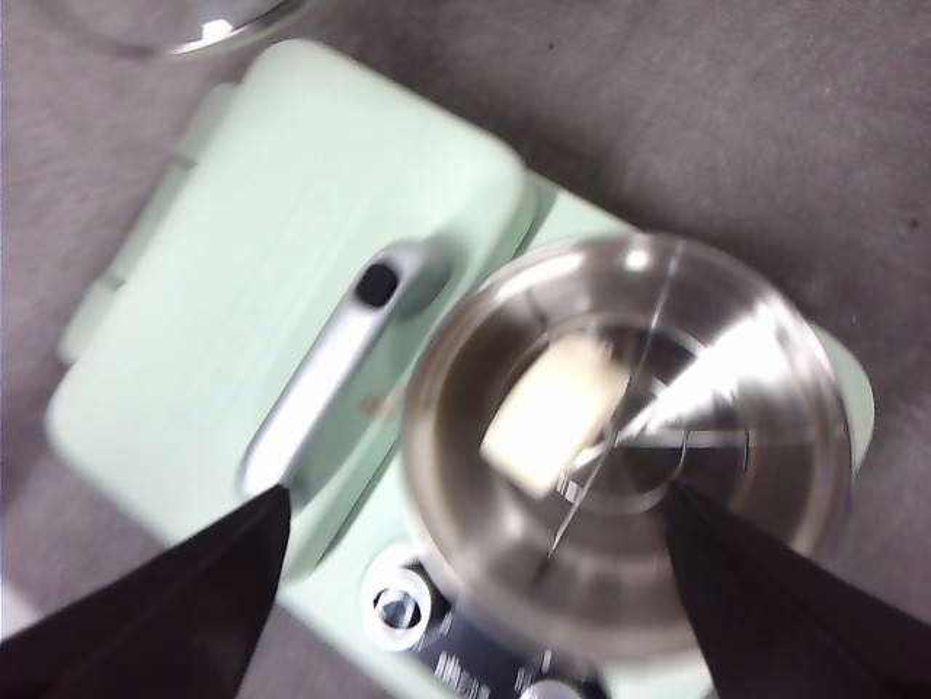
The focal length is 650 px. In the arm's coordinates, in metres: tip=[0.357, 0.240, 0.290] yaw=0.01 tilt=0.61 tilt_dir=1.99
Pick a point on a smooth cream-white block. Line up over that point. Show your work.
Smooth cream-white block: at (563, 399)
Where the gripper would land: (579, 486)
Error right in the picture ~ -0.001 m
Error up in the picture ~ 0.033 m
Picture right, in the arm's axes = (cos(yaw), sin(yaw)) = (cos(0.01), sin(0.01)) = (1.000, 0.010)
Picture up, in the arm's axes = (-sin(yaw), cos(yaw)) = (-0.010, 1.000)
Move = error right * picture right + error up * picture up = -0.001 * (1.000, 0.010) + 0.033 * (-0.010, 1.000) = (-0.001, 0.033) m
Goal = tip + move = (0.357, 0.240) + (-0.001, 0.033) = (0.356, 0.273) m
Length of the move = sqrt((-0.001)**2 + 0.033**2) = 0.033 m
Lined up to begin with (within 0.02 m)? 0.033 >= 0.02, so no
